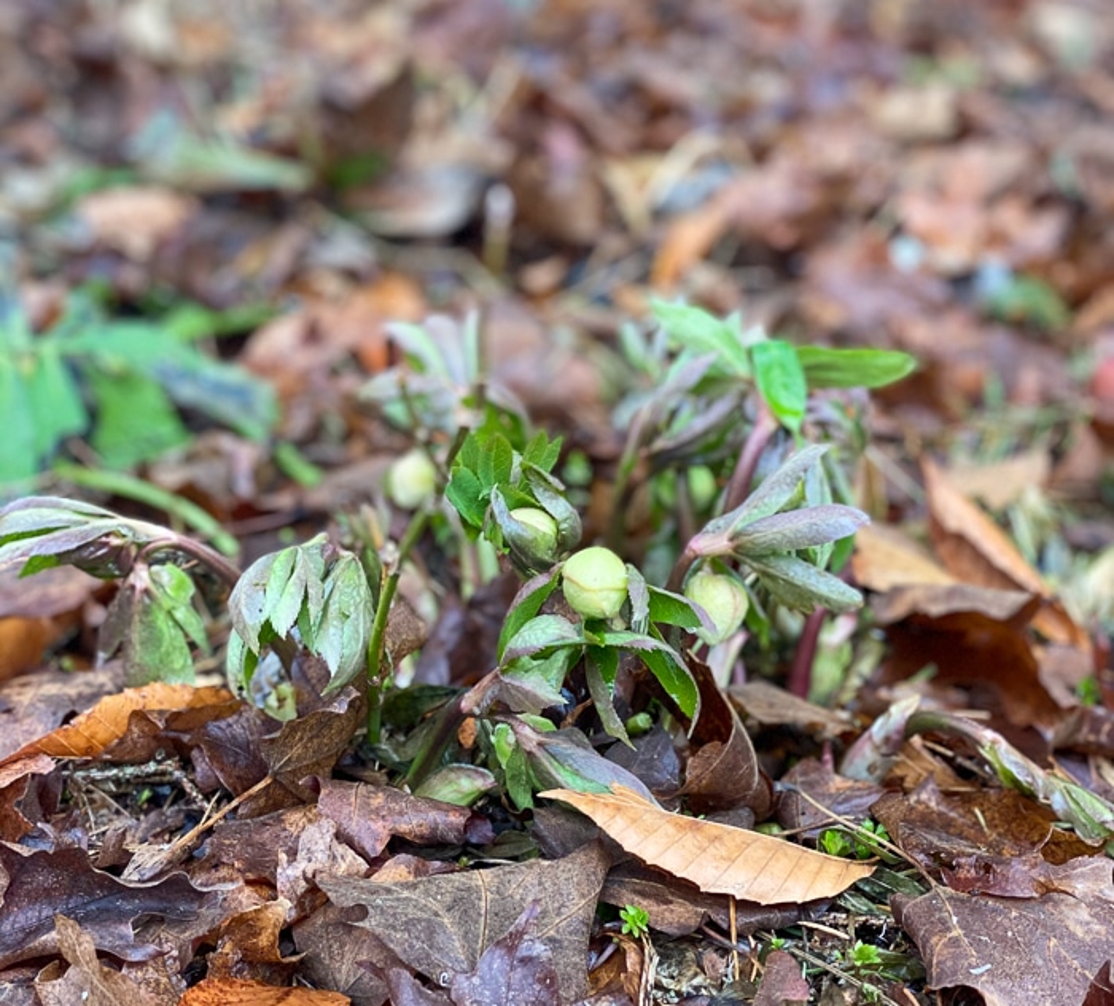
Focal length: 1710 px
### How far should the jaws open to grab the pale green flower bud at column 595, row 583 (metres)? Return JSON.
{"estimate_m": 0.020}

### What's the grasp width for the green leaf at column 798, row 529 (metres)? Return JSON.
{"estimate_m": 0.012}

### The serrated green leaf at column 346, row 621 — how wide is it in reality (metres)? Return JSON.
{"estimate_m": 0.015}

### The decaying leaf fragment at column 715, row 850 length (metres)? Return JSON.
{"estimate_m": 0.100}

